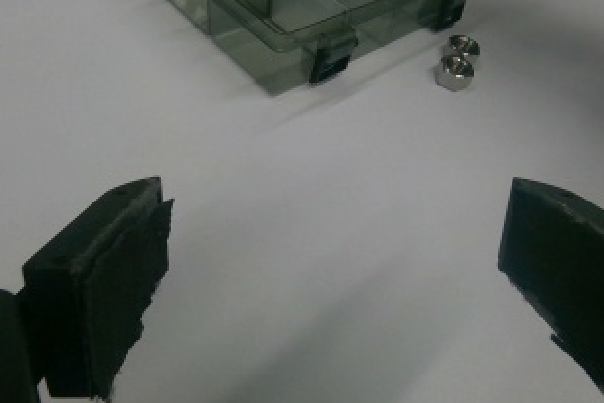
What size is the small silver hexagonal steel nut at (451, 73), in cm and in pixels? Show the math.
True size ~ 2.2 cm
Edges: (437, 73), (473, 73)
Size in pixels = 473 - 437 = 36 px
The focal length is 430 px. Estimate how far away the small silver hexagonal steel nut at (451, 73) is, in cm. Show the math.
Distance = focal length * true size / size in pixels = 430 * 2.2 / 36 = 26.3 cm
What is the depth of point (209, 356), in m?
0.16
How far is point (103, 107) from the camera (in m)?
0.22
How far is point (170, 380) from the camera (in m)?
0.15
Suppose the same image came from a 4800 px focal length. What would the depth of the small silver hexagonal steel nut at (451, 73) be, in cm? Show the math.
Distance = focal length * true size / size in pixels = 4800 * 2.2 / 36 = 293.3 cm
